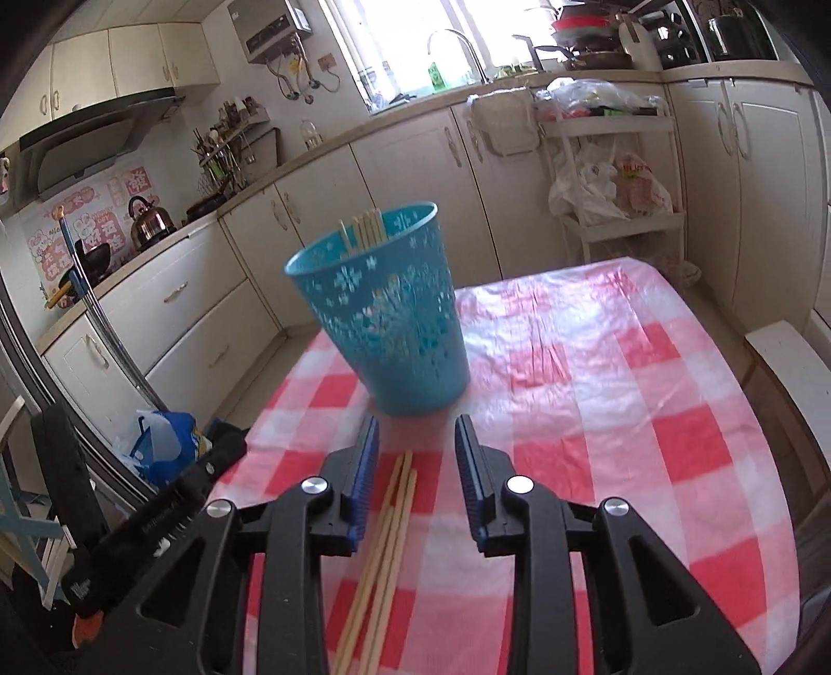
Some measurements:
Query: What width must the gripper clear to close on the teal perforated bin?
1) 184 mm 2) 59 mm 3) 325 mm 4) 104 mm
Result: 4
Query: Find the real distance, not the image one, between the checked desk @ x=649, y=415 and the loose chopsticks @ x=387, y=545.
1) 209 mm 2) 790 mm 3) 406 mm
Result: 1
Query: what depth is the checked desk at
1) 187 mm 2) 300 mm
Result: 1
